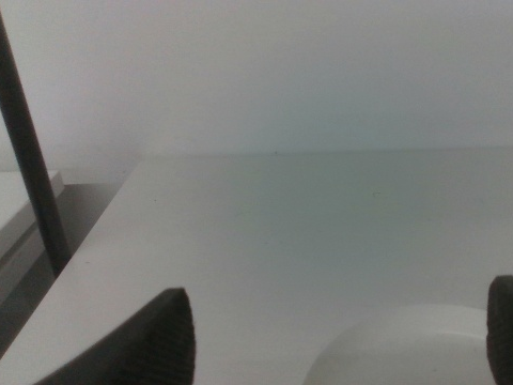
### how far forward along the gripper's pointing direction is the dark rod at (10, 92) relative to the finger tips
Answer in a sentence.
It's 11.9 inches.

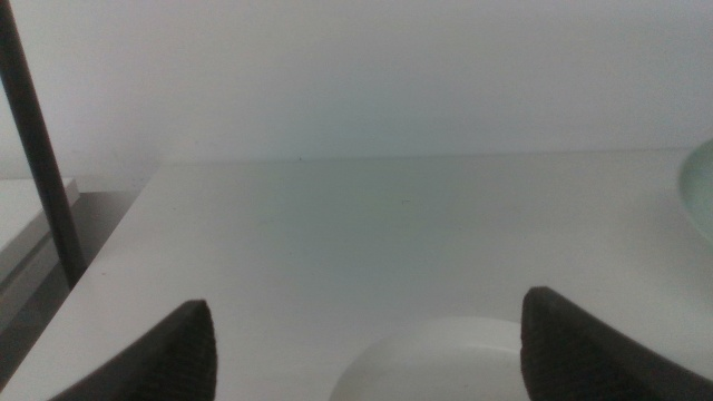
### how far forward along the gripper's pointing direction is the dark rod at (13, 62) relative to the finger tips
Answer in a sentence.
It's 11.6 inches.

